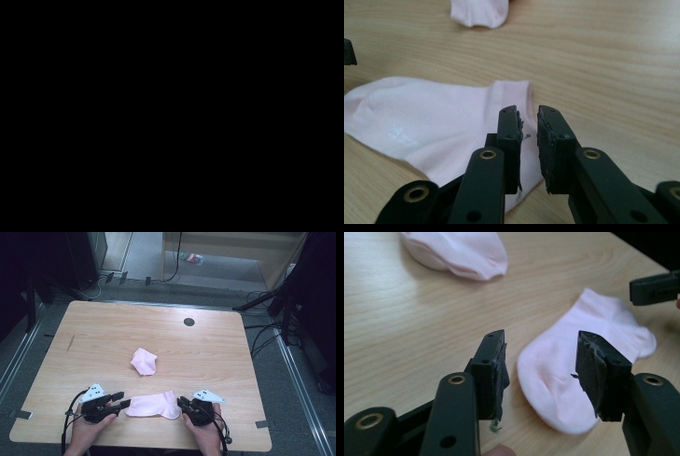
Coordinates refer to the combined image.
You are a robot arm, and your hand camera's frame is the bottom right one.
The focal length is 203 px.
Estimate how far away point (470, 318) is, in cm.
16.2
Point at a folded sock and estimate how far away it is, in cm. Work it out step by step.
Location: (458, 251)
Edges: (412, 256), (506, 256)
Apparent span = 506 - 412 = 94 px
Real span ≈ 9.1 cm
Depth = focal length * real span / apparent span = 203 * 9.1 / 94 = 19.7 cm
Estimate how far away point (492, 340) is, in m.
0.090
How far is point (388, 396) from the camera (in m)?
0.108
